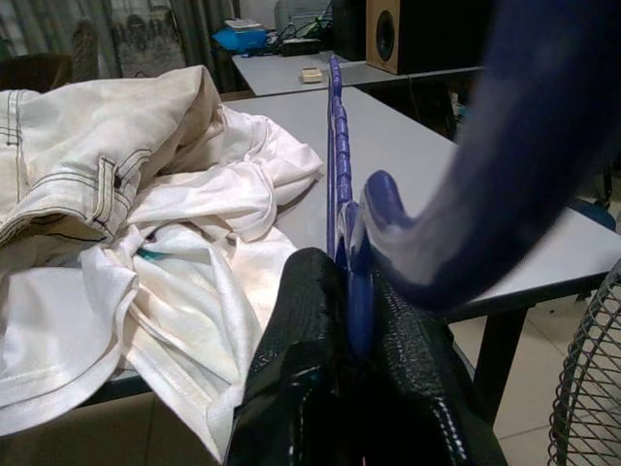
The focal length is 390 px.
- What's the distance between the spot at (262,191) and the spot at (302,261)? Report lengths in millimeters. A rough figure will do.
- Around 262 mm, point to point.
- How far is the spot at (262,191) from me, looking through this camera? Report lengths in millimeters. A rough figure will do.
- 336 mm, roughly.
- Distance of the spot at (402,335) from camera < 130 mm? Return a boolean.
- true
- Compared to the spot at (302,261), how much farther from the lens is the spot at (392,121)? Report lengths in millimeters. A rough figure will do.
- Something like 547 mm.
- Where along the depth axis is the spot at (280,178), counting from the camera? Report lengths in millimeters. A rough figure will do.
- 386 mm from the camera.
